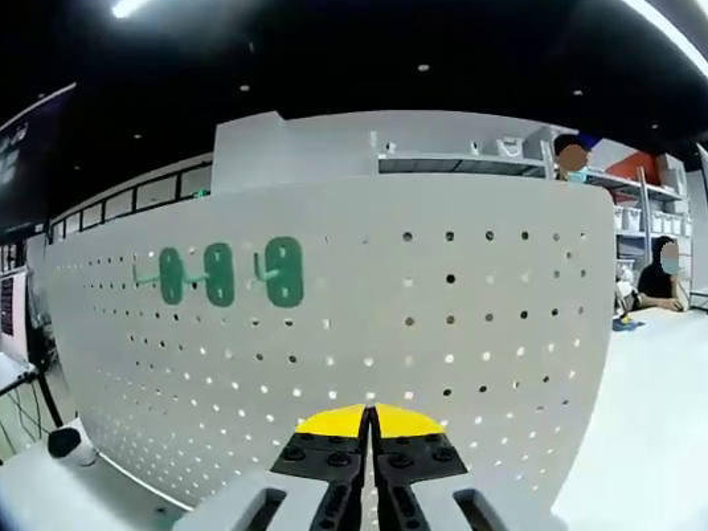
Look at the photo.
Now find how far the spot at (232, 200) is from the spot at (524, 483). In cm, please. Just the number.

34.4

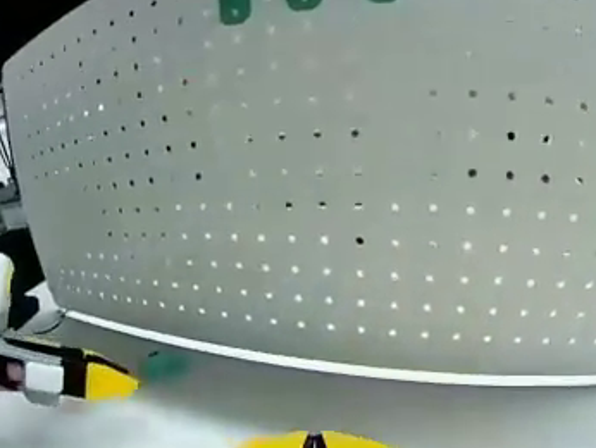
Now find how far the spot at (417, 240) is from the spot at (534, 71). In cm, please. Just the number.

14.3

